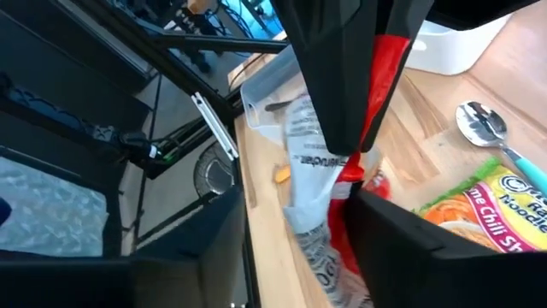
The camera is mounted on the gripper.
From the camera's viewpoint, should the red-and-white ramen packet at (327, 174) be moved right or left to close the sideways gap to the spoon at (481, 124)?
right

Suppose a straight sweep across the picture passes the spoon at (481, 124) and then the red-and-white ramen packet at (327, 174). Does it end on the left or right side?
left

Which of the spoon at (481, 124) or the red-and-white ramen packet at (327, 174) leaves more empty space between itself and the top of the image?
the red-and-white ramen packet

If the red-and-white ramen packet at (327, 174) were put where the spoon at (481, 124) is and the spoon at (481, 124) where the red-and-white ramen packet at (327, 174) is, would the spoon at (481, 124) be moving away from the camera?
no

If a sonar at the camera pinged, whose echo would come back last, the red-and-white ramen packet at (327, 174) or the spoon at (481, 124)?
the spoon

